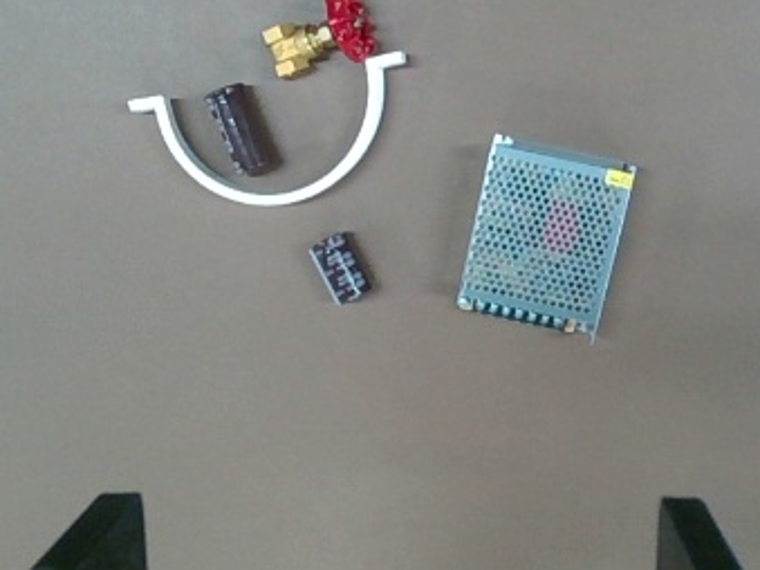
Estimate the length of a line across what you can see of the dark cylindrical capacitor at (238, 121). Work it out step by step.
Real span ≈ 6.2 cm
Opposite edges: (224, 88), (259, 171)
Apparent span = √((259 − 224)² + (171 − 88)²) = 90 px
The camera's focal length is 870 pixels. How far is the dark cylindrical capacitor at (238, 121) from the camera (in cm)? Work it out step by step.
Distance = focal length × real span / apparent span = 870 × 6.2 / 90 = 59.9 cm
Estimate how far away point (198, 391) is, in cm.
66.4
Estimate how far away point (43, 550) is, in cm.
68.4
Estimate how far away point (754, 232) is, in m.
0.638
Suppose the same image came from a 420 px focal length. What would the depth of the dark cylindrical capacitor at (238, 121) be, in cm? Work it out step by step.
Distance = focal length × real span / apparent span = 420 × 6.2 / 90 = 28.9 cm
